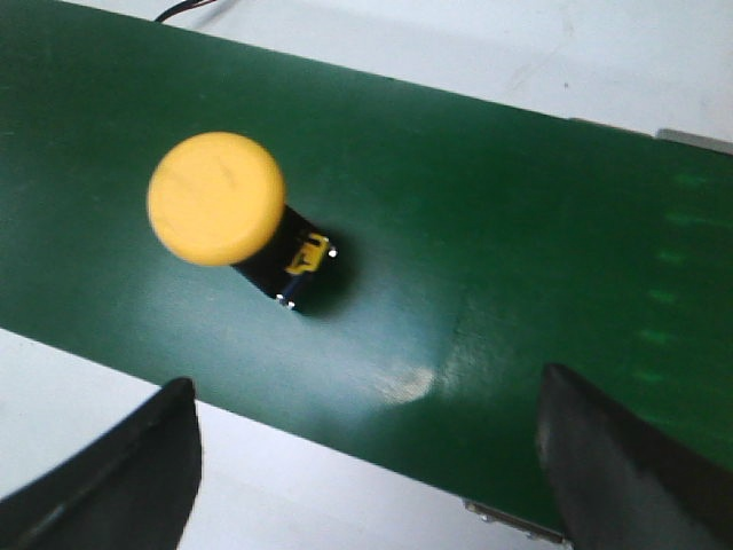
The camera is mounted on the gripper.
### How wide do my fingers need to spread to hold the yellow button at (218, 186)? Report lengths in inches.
1.4in

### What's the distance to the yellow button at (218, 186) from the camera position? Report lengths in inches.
5.7in

